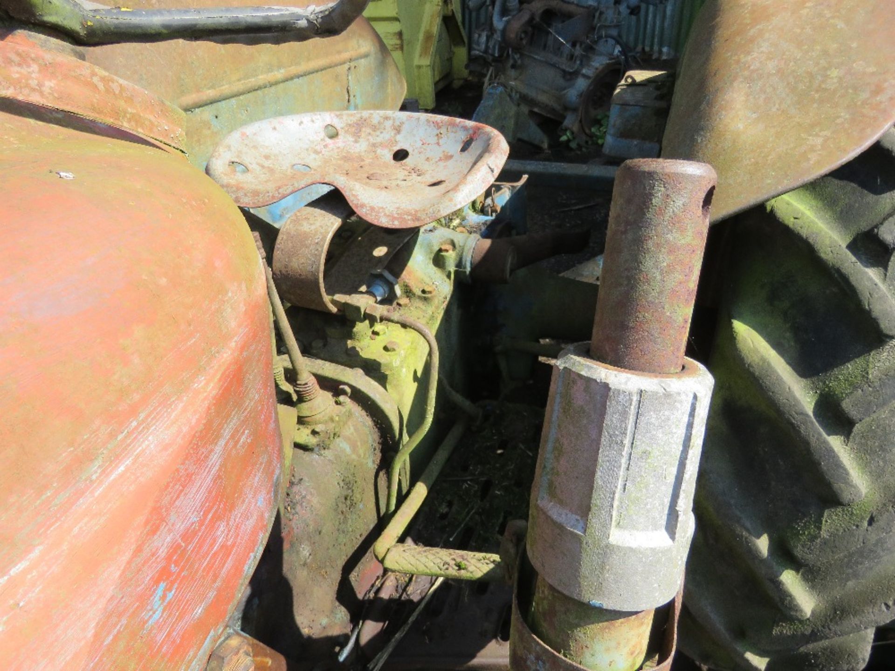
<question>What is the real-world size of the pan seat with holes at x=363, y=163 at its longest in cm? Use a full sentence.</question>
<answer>Based on the photo, the length of the pan seat with holes at x=363, y=163 is estimated at 41.5 cm.</answer>
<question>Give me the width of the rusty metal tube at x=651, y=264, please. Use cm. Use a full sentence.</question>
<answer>The rusty metal tube at x=651, y=264 measures 8.7 cm across.</answer>
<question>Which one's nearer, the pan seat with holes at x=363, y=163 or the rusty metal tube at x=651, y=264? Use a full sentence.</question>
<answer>Between the pan seat with holes at x=363, y=163 and the rusty metal tube at x=651, y=264, the one more in the foreground is the rusty metal tube.</answer>
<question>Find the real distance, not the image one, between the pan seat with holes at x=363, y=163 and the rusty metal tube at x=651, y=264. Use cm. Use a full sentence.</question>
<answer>Measured in 3D, the distance from the pan seat with holes at x=363, y=163 to the rusty metal tube at x=651, y=264 is 59.1 cm.</answer>
